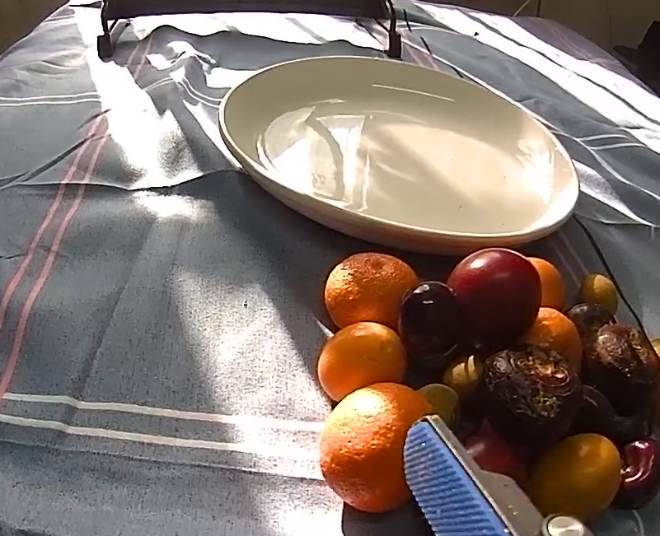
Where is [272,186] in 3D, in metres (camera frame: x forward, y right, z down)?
(0.268, -0.030, -0.043)

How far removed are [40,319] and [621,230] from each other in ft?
1.29

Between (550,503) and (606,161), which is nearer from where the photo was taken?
(550,503)

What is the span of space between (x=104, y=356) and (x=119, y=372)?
0.01 metres

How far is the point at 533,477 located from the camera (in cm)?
17.2

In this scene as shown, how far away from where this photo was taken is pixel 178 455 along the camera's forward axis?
180mm

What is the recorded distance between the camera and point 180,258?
26.2 cm

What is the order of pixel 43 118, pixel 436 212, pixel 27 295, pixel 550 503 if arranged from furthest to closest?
1. pixel 43 118
2. pixel 436 212
3. pixel 27 295
4. pixel 550 503

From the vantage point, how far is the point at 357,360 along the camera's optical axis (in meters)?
0.19

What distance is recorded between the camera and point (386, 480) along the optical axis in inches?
6.06

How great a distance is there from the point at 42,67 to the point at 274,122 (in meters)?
0.28

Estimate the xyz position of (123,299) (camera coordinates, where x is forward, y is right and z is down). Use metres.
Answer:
(0.235, -0.101, 0.015)

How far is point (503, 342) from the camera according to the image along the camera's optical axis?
19.7 cm

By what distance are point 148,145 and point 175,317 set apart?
0.547 ft

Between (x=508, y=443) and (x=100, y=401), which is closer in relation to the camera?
(x=508, y=443)

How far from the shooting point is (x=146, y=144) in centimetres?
34.2

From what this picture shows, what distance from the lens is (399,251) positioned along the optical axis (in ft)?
0.94

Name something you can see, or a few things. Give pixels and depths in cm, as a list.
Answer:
- empty white oval plate [400, 152]: 36.6 cm
- red apple [493, 288]: 19.4 cm
